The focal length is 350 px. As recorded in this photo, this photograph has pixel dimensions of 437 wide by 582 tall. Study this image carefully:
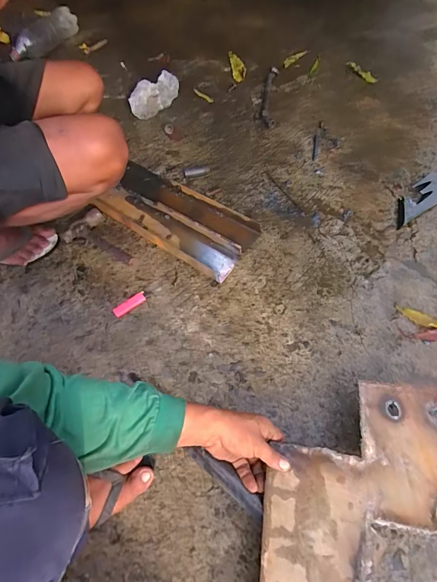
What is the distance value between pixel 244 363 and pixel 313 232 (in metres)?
0.352

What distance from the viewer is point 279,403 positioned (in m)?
0.617

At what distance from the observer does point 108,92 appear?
1126 mm

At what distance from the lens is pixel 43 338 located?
724mm

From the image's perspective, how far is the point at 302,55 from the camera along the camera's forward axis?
3.954ft

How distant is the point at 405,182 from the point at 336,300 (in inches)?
15.85

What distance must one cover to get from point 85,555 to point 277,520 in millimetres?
298

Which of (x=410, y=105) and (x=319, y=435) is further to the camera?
(x=410, y=105)

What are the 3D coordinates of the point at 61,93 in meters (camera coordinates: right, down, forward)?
(-0.359, -0.452, 0.787)

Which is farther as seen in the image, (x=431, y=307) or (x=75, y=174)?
(x=431, y=307)

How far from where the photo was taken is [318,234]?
802 millimetres

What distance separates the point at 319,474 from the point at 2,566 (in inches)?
16.73

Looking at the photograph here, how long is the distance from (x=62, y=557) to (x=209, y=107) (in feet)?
3.669

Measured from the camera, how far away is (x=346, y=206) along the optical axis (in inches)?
33.03

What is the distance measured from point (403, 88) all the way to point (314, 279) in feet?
2.630

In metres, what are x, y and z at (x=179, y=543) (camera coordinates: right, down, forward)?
(-0.058, 0.370, 0.531)

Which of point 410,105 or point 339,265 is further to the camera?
point 410,105

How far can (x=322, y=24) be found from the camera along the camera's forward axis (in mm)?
1269

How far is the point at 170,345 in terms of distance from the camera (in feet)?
2.244

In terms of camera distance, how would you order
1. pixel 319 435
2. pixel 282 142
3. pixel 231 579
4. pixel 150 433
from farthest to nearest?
1. pixel 282 142
2. pixel 319 435
3. pixel 231 579
4. pixel 150 433

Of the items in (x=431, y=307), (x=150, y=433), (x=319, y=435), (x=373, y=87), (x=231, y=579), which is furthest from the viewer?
(x=373, y=87)

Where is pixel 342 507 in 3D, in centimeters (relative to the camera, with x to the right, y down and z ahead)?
(16.6, 29.0, 48.2)

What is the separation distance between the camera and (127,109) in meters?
1.148
